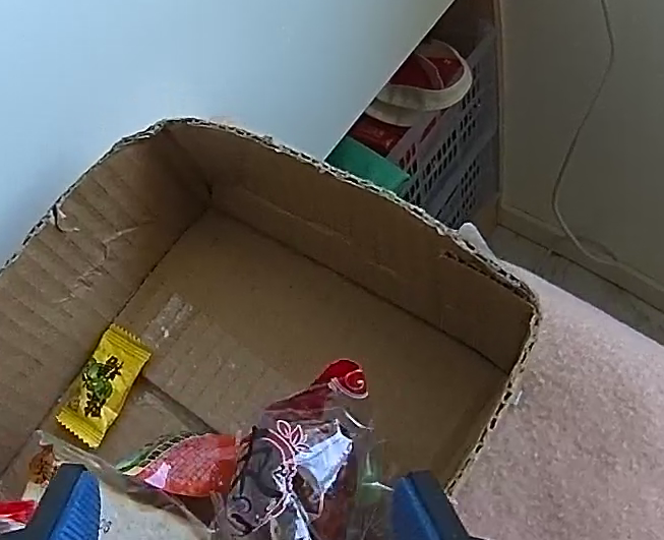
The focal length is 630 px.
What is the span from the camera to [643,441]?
0.641 feet

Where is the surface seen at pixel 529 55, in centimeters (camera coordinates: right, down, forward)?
(22.7, -24.2, 65.7)

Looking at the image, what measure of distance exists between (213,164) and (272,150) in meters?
0.050

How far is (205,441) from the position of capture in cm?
20.8

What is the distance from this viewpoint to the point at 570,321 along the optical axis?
0.736 feet

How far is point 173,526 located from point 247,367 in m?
0.075

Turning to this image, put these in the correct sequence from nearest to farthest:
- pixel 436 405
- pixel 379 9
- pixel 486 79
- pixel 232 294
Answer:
pixel 436 405
pixel 232 294
pixel 379 9
pixel 486 79

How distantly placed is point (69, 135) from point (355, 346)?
16.1cm

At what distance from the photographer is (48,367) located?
241mm

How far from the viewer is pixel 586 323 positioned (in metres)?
0.223

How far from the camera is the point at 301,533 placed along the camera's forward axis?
17.1 centimetres

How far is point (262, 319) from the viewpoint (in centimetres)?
24.6

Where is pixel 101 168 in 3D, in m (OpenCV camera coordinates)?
(-0.089, -0.041, 0.230)

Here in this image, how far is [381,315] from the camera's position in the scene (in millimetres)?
238

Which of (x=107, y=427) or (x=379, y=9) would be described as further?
(x=379, y=9)

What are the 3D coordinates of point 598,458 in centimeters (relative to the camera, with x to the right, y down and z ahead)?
(9.5, 6.2, 19.8)

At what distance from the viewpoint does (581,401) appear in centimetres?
20.8

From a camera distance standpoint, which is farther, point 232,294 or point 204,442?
point 232,294

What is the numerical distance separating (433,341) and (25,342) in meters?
0.160

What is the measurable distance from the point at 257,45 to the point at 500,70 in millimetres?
459

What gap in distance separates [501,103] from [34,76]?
2.098ft

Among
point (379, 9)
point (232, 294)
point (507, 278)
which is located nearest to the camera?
point (507, 278)

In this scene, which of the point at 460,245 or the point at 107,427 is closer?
the point at 460,245
